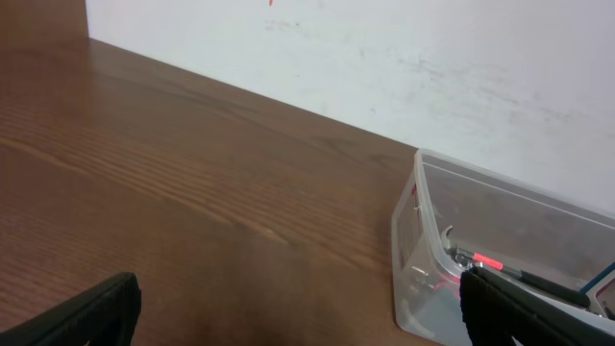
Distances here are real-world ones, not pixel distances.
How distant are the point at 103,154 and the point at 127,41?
1.221 feet

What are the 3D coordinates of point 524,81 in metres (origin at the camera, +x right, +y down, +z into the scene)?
(0.360, -0.155, 0.518)

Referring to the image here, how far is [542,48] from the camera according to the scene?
0.49 m

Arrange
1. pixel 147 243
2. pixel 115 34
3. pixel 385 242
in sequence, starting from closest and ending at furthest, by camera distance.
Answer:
pixel 147 243
pixel 385 242
pixel 115 34

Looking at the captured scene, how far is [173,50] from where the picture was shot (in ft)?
1.99

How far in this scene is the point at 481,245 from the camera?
42.1 cm

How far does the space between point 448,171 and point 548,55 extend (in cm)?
30.7

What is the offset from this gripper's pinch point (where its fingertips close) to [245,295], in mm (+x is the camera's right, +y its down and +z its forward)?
(-54, 71, 172)

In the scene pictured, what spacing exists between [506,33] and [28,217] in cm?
65.1

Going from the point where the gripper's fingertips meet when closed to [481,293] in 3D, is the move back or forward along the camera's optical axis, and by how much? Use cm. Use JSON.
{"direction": "back", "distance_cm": 2.0}

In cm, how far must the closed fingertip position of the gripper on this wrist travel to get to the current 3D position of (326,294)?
21.0

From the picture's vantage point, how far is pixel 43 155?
33.4 centimetres

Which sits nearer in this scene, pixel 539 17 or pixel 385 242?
pixel 385 242

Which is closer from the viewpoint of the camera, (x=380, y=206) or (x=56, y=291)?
(x=56, y=291)

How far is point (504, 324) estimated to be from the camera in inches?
2.52

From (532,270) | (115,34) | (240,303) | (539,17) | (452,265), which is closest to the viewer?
(452,265)

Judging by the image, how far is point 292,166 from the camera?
446 mm

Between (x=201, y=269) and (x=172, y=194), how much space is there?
10.4 cm

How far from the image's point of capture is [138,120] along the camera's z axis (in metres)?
0.44

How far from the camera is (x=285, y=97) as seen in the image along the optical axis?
61.5 centimetres

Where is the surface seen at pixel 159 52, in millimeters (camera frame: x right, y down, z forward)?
(-299, -241, 615)

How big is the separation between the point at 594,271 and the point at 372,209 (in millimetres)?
297

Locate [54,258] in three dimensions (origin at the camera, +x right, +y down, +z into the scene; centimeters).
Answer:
(-20.4, 6.7, 24.7)

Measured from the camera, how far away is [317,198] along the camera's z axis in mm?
402

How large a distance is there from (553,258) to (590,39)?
1.110 feet

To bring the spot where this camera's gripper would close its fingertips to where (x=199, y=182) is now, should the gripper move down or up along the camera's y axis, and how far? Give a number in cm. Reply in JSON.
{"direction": "up", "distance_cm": 2.4}

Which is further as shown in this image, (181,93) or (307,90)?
(307,90)
